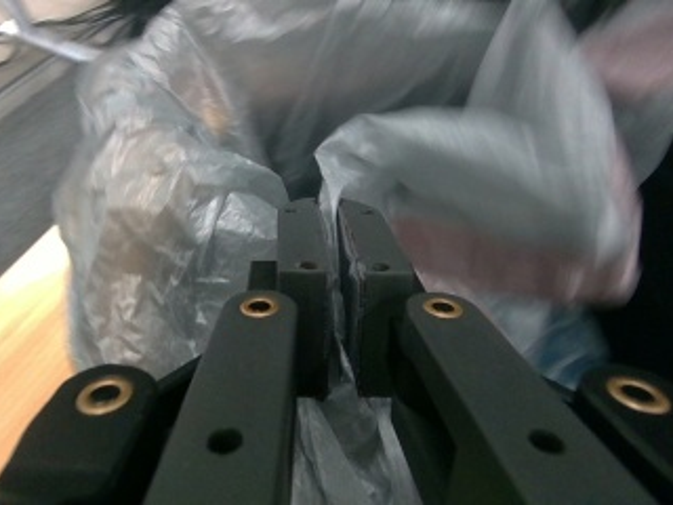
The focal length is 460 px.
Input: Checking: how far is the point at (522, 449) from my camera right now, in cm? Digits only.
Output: 5.3
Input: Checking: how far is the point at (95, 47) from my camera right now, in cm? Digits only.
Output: 176.0
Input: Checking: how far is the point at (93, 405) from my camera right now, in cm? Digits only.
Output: 5.9
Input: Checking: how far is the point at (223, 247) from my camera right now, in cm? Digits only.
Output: 15.5
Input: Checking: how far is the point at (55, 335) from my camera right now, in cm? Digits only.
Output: 42.0
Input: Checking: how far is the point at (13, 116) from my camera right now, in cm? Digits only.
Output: 150.0
